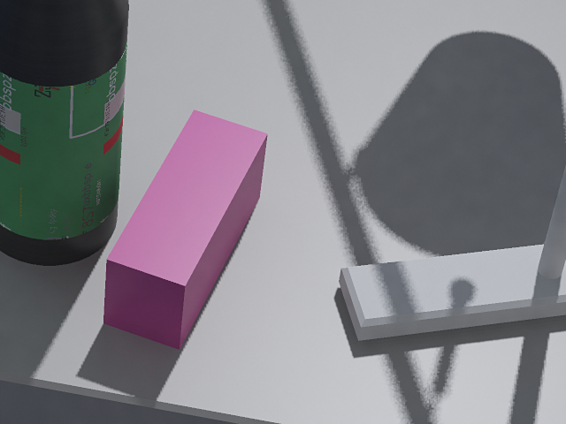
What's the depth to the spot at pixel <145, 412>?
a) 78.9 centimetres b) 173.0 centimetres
a
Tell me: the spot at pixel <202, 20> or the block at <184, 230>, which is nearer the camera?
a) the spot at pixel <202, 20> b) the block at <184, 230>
b
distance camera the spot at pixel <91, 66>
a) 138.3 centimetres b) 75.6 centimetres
b
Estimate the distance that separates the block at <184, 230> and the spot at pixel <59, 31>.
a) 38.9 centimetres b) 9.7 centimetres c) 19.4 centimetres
b
